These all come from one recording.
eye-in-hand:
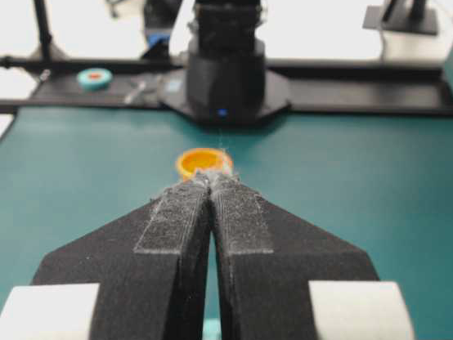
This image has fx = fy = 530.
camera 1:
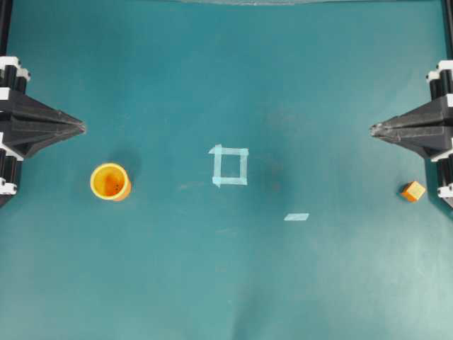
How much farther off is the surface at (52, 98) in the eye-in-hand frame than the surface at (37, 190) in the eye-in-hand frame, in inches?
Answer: Something like 8.4 inches.
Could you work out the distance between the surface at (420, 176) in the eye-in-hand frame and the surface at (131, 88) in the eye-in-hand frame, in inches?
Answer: Just about 18.6 inches.
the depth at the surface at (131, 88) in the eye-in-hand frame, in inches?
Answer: About 34.6 inches.
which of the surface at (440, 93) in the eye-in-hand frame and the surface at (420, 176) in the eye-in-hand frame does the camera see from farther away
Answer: That's the surface at (440, 93) in the eye-in-hand frame.
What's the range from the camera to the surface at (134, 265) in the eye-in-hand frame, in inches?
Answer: About 3.7 inches from the camera.
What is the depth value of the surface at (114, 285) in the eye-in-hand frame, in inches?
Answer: About 3.6 inches from the camera.
